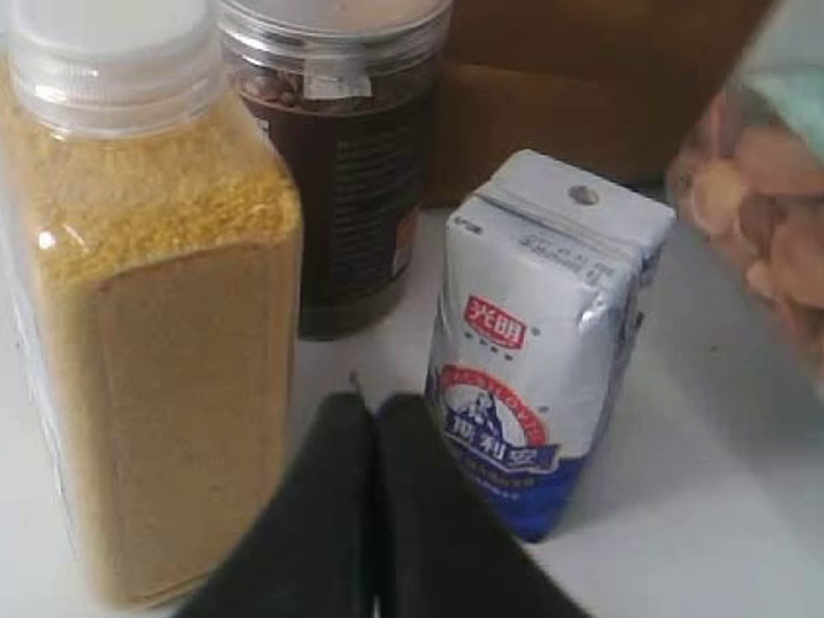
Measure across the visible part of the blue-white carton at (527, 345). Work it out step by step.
Real size ≈ 4.8 cm
Edges: (437, 313), (620, 378)
Size in pixels = √((620 - 437)² + (378 - 313)²) = 194 px
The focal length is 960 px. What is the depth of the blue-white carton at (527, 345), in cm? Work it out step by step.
Distance = focal length · real size / size in pixels = 960 · 4.8 / 194 = 23.8 cm
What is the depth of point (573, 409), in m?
0.239
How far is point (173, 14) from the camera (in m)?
0.185
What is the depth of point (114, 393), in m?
0.193
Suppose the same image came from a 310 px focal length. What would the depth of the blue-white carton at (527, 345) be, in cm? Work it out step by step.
Distance = focal length · real size / size in pixels = 310 · 4.8 / 194 = 7.7 cm
